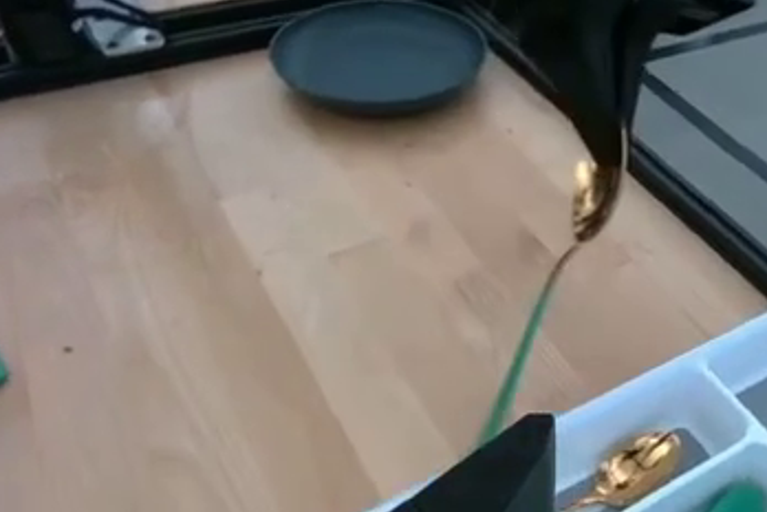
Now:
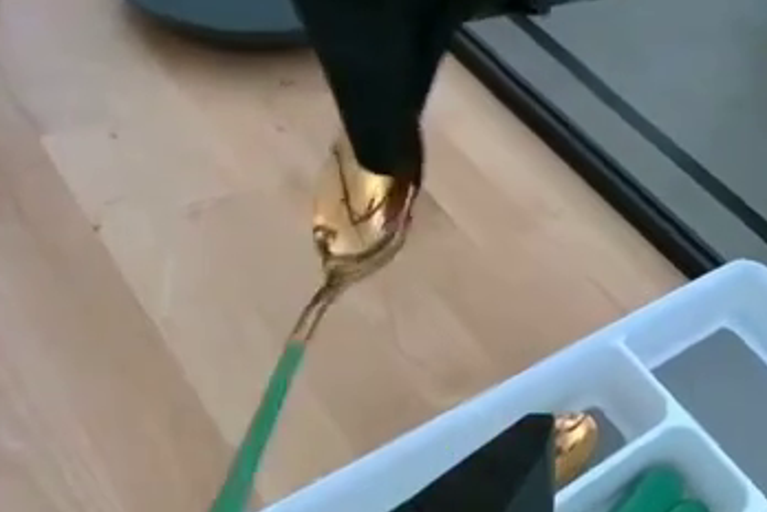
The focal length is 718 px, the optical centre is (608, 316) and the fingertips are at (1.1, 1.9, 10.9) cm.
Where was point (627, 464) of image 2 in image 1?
[708, 479]
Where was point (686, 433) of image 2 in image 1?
[765, 450]
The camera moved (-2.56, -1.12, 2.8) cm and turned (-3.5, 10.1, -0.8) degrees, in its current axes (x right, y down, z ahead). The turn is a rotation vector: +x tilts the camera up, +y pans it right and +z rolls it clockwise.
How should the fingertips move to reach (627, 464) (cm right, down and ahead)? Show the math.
In image 1: (708, 479)
Lens distortion: small
With the camera's turn undone = (708, 479) rotated by (3.5, -10.1, 0.8) degrees = (578, 433)
Shift in x = 578 - 627 = -49 px
Pixels from centre = 578 - 608 = -30 px
Depth = (focal length · move right - pixels from centre · move ahead) / shift = (718 · (-2.56) - (-30) · 2.8) / (-49) = (-1838.08 - (-84)) / (-49) = -1754.08 / (-49) = 35.8 cm
Right of the camera = (x - centre x) · depth / focal length = (627 - 608) · 35.8 / 718 = 0.9 cm
Down from the camera = (y - centre y) · depth / focal length = (464 - 316) · 35.8 / 718 = 7.4 cm
Offset = (right, down, depth) - fingertips = (0.9, 7.4, 35.8) - (1.1, 1.9, 10.9) = (-0.2, 5.5, 24.9) cm
Is that point where the fingertips would close? no
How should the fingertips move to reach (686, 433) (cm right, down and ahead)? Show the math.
In image 1: (765, 450)
Lens distortion: small
With the camera's turn undone = (765, 450) rotated by (3.5, -10.1, 0.8) degrees = (634, 404)
Shift in x = 634 - 686 = -52 px
Pixels from centre = 634 - 608 = 26 px
Depth = (focal length · move right - pixels from centre · move ahead) / shift = (718 · (-2.56) - 26 · 2.8) / (-52) = (-1838.08 - 72.8) / (-52) = -1910.88 / (-52) = 36.7 cm
Right of the camera = (x - centre x) · depth / focal length = (686 - 608) · 36.7 / 718 = 4.0 cm
Down from the camera = (y - centre y) · depth / focal length = (433 - 316) · 36.7 / 718 = 6.0 cm
Offset = (right, down, depth) - fingertips = (4.0, 6.0, 36.7) - (1.1, 1.9, 10.9) = (2.9, 4.1, 25.8) cm
Is that point where the fingertips would close? no
